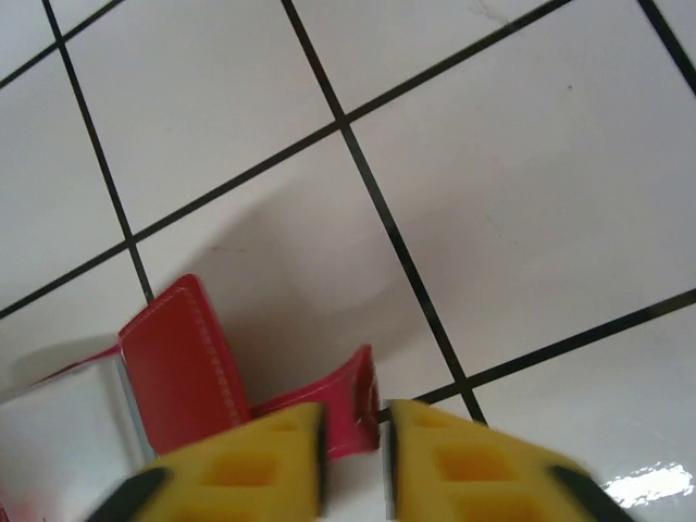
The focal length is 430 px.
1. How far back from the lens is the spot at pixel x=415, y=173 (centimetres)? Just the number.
14.7
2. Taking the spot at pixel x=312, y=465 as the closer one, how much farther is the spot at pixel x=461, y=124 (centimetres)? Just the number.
7.6
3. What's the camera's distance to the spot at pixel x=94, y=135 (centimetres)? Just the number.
18.4
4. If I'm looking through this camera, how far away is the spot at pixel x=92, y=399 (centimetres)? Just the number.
16.9
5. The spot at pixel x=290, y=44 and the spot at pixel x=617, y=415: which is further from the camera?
spot at pixel x=290, y=44
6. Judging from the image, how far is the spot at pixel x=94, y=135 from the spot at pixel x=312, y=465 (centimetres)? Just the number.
17.9
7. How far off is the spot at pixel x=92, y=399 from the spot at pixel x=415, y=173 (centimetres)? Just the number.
15.2
